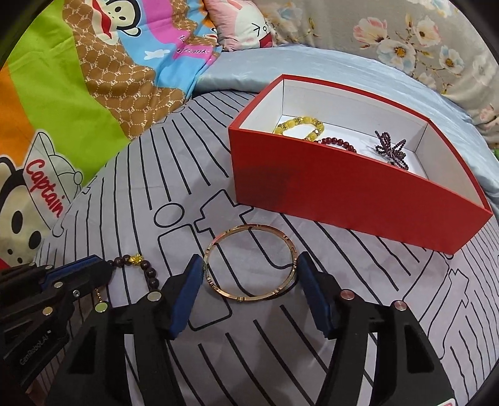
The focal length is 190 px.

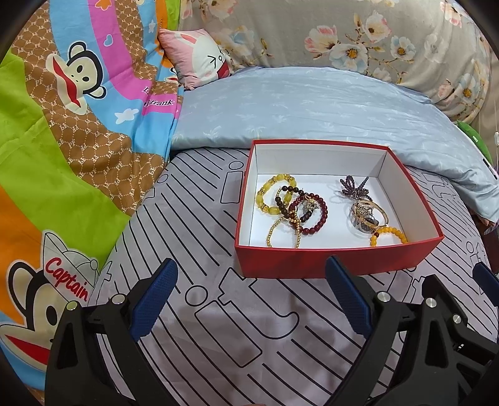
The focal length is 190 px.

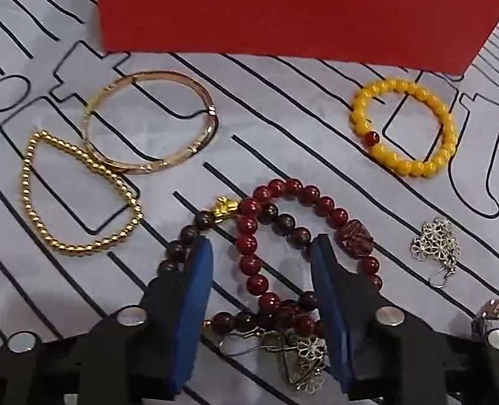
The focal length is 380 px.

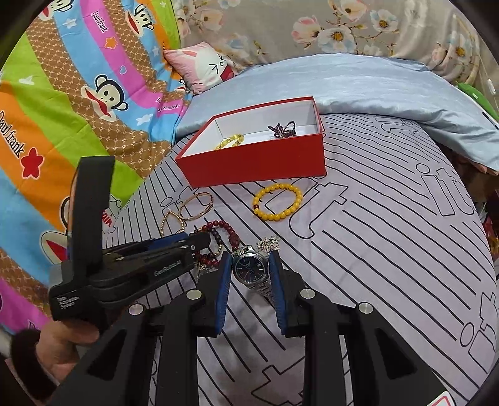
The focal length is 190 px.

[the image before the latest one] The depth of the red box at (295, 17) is 17 cm.
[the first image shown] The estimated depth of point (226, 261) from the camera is 12 cm.
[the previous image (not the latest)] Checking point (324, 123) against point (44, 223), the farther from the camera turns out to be point (324, 123).
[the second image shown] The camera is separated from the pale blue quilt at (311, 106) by 44 cm.
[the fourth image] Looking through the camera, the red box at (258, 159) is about 26 cm away.
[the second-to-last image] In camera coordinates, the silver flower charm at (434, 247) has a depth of 16 cm.
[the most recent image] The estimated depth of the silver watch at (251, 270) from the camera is 12 cm.
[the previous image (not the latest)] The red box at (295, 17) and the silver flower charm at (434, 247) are 13 cm apart.
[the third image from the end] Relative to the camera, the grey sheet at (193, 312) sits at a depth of 17 cm.
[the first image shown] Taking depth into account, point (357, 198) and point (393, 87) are 58 cm apart.
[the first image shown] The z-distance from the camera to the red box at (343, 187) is 11 cm.
